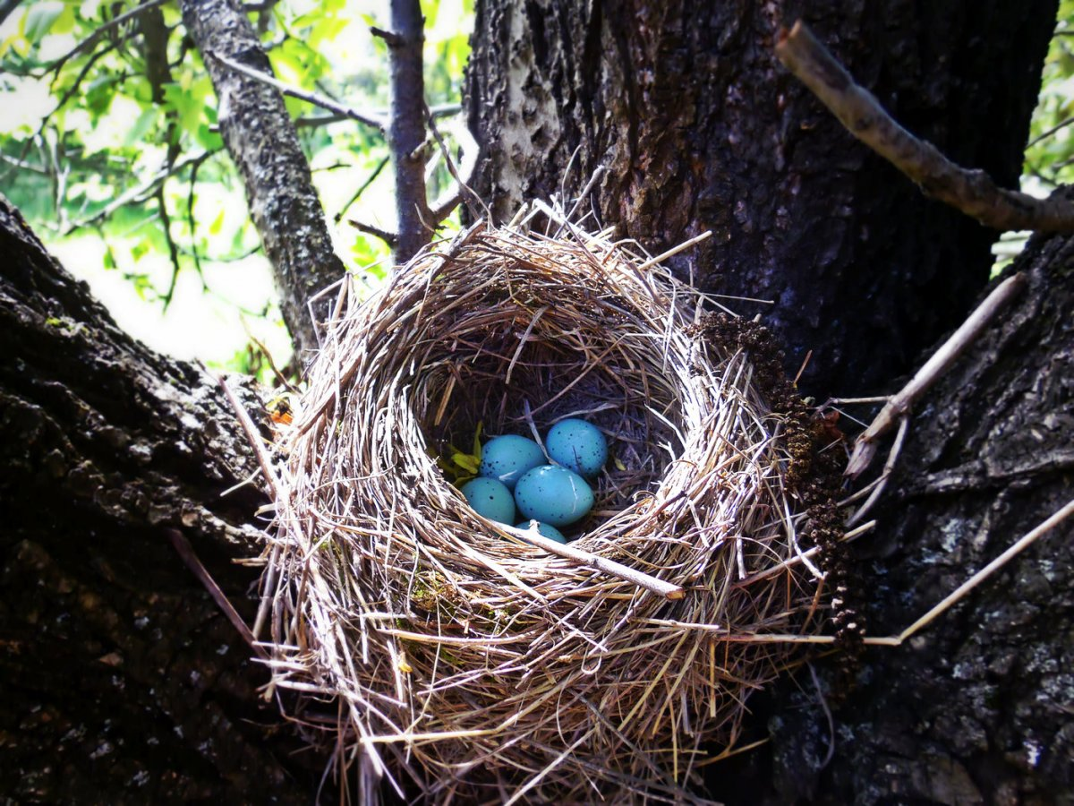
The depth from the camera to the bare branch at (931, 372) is 29.9 cm.
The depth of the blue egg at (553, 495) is 39.0 cm.
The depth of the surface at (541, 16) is 35.1 cm.
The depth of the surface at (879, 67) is 31.5 cm.
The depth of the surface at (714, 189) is 33.9 cm.
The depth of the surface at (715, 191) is 33.9 cm.
